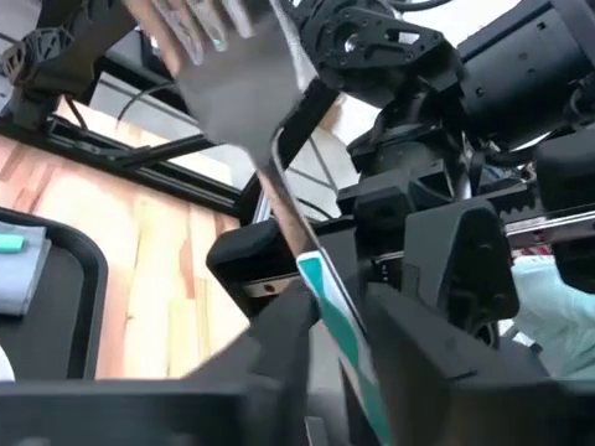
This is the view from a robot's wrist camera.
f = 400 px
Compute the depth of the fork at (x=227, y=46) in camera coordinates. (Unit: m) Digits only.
0.089
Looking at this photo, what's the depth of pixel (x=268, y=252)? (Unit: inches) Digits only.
7.2
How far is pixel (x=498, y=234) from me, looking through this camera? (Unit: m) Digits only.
0.132
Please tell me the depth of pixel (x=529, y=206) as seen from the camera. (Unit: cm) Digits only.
14.9
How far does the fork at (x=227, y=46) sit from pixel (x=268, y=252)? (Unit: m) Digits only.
0.108
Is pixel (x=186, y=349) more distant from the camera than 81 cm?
no
